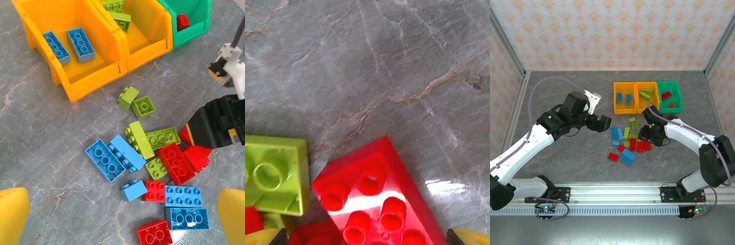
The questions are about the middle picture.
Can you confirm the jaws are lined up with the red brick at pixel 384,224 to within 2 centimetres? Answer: yes
